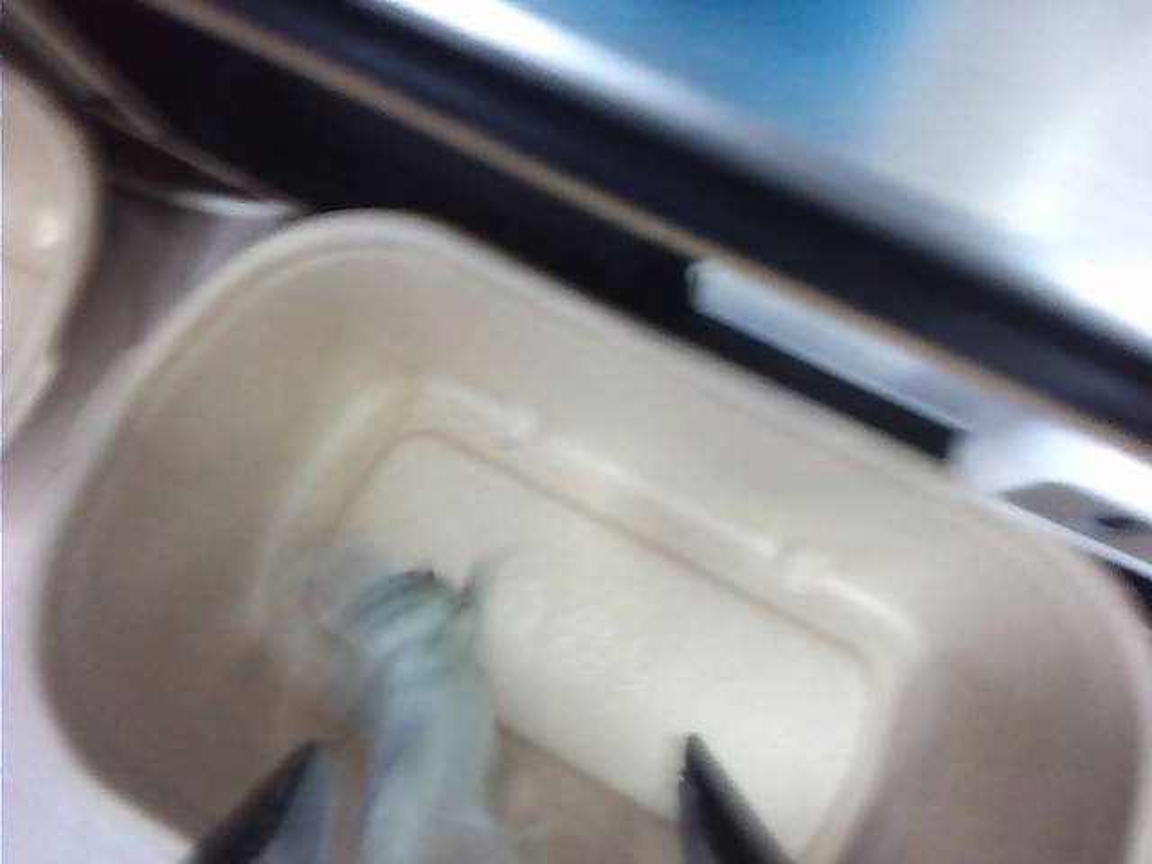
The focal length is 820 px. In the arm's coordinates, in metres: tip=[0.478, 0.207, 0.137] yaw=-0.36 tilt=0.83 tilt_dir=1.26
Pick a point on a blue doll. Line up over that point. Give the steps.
Blue doll: at (418, 722)
Going straight down, the gripper lands at: (567, 708)
Offset right in the image ≈ -0.033 m
Offset up in the image ≈ -0.004 m
Image right, in the arm's axes = (cos(yaw), sin(yaw)) = (cos(-0.36), sin(-0.36)) = (0.936, -0.352)
Image up, in the arm's axes = (-sin(yaw), cos(yaw)) = (0.352, 0.936)
Move = offset right × image right + offset up × image up = -0.033 × (0.936, -0.352) + (-0.004) × (0.352, 0.936) = (-0.032, 0.008) m
New position = tip + move = (0.478, 0.207) + (-0.032, 0.008) = (0.446, 0.215) m
Distance to move = √((-0.032)² + 0.008²) = 0.033 m
Lined up before moving (within 0.02 m)? 0.033 ≥ 0.02, so no
